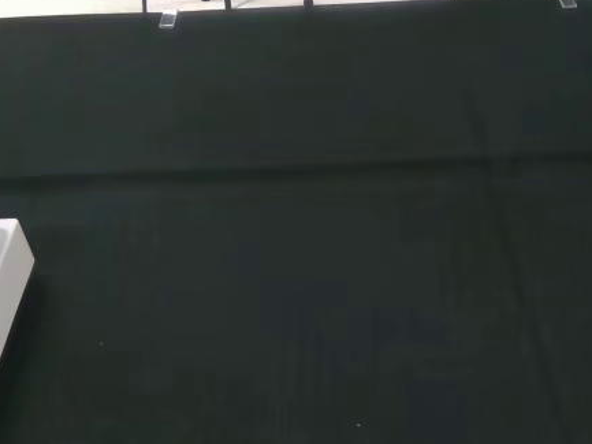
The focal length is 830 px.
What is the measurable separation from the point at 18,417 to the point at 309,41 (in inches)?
21.68

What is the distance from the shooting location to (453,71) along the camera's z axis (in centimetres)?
92.0

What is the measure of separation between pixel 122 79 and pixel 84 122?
0.08 metres

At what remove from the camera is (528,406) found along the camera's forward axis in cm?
59.1

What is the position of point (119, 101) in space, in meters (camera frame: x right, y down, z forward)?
(-0.186, -0.128, 0.900)

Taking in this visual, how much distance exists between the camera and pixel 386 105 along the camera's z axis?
2.873 ft

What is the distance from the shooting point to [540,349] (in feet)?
2.06

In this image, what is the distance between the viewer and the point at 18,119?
0.88m

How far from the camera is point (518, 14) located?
1009mm

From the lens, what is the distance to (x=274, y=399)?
608 millimetres

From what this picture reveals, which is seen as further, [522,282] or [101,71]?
[101,71]

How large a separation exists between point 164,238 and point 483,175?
0.987 feet

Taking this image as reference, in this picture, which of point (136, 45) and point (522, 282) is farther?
point (136, 45)

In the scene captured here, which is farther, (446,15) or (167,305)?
(446,15)

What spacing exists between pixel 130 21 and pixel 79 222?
365mm

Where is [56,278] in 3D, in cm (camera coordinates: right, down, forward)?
(-19.7, 4.6, 71.0)

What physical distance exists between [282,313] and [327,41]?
0.42 m

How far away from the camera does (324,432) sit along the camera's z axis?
585 millimetres

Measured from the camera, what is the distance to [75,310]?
0.68 metres

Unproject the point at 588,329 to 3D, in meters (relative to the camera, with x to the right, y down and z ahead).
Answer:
(0.226, 0.084, 0.639)

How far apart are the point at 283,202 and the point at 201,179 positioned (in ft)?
0.28
